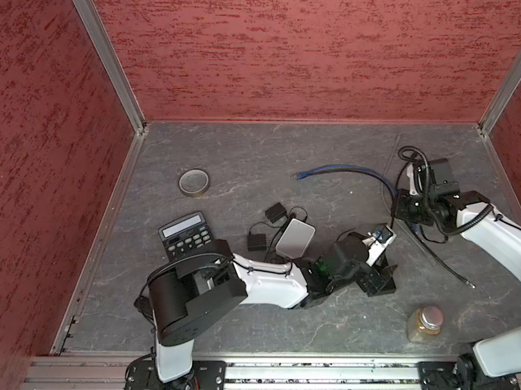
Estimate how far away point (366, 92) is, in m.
1.176
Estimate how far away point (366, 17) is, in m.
0.969
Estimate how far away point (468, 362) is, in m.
0.667
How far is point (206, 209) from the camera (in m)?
1.021
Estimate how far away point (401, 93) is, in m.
1.182
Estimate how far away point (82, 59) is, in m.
0.955
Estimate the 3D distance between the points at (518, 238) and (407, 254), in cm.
43.2
